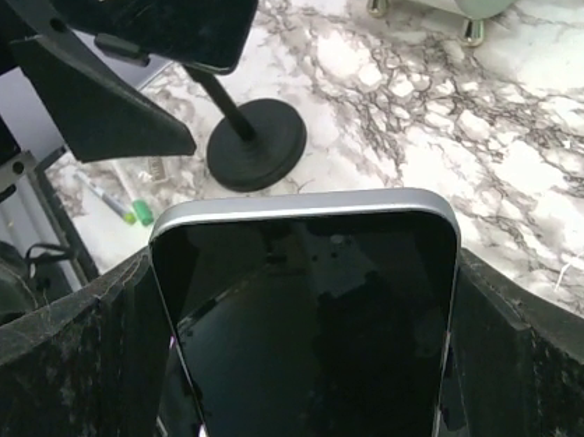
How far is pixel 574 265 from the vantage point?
403 millimetres

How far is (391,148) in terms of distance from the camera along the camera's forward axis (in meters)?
0.519

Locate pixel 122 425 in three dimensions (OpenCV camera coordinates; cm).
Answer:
(-3.3, 4.0, 11.2)

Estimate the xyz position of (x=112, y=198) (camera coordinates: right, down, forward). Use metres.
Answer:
(-0.201, -0.023, 0.633)

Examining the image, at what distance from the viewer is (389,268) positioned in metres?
0.123

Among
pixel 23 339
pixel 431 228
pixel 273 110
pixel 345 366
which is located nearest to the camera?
pixel 23 339

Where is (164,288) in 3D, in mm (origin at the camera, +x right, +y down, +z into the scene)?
(-30, 16, 133)

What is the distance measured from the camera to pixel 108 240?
0.609 m

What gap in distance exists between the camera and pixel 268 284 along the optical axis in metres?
0.127

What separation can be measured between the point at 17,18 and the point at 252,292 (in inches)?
7.13

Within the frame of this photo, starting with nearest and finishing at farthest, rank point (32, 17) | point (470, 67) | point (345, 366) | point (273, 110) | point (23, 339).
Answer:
point (23, 339) → point (345, 366) → point (32, 17) → point (470, 67) → point (273, 110)

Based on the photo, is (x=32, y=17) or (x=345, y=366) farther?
(x=32, y=17)

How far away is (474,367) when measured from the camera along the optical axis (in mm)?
118

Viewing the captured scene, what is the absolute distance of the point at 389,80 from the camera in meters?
0.561

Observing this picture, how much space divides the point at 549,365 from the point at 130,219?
57.1cm

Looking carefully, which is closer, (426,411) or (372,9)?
(426,411)

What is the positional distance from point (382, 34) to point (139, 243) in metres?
0.349

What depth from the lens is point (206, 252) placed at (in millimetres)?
123

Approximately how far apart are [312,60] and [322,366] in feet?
1.723

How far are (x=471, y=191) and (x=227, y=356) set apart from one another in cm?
37.1

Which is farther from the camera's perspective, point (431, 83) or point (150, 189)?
point (150, 189)

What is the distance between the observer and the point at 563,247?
0.412 m

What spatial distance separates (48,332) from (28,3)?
19.8 centimetres
